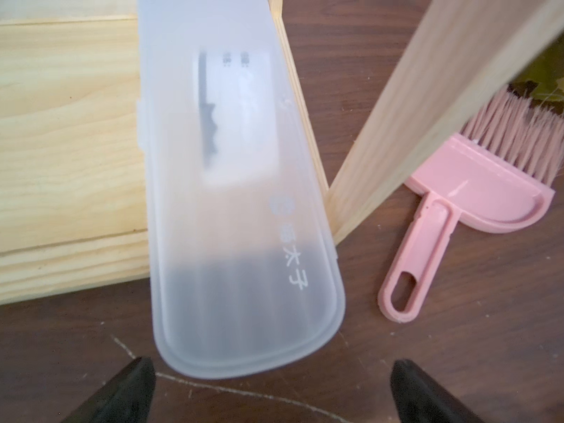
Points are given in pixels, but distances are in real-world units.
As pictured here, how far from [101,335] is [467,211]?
0.223 meters

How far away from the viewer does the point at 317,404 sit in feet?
0.374

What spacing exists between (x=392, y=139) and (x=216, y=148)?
0.253 ft

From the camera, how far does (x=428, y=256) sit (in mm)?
146

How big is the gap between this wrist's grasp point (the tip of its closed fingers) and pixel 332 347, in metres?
0.045

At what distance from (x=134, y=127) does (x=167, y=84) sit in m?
0.034

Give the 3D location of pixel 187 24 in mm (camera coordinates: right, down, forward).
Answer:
(-53, -97, 138)

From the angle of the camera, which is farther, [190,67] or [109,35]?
[109,35]

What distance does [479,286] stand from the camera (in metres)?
0.147

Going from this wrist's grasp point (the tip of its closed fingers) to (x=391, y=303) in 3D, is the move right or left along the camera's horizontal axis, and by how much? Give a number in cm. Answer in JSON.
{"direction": "right", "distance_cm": 6.2}

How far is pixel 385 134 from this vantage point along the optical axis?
0.073 meters

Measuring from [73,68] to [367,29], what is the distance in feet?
0.736

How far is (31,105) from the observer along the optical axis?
137 millimetres

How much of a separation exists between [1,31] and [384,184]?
0.245 metres

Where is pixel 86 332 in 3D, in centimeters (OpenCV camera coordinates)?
(-9.8, 5.7, 11.3)

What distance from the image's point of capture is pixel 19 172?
12.2 cm

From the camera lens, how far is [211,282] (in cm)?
9.2

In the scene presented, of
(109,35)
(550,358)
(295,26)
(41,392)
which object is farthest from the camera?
(295,26)

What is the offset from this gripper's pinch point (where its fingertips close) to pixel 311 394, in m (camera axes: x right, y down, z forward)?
(0.017, 0.030, 0.023)

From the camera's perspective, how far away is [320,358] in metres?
0.121

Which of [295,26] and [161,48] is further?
[295,26]

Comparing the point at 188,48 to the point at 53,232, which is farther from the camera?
the point at 188,48

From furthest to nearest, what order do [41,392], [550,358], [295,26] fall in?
1. [295,26]
2. [550,358]
3. [41,392]

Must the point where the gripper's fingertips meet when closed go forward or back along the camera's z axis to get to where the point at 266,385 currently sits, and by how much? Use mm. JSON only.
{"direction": "forward", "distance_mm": 22}

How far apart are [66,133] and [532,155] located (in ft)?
1.006

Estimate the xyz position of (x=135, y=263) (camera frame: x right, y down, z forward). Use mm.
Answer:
(-68, 23, 106)

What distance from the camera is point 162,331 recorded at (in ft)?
0.278
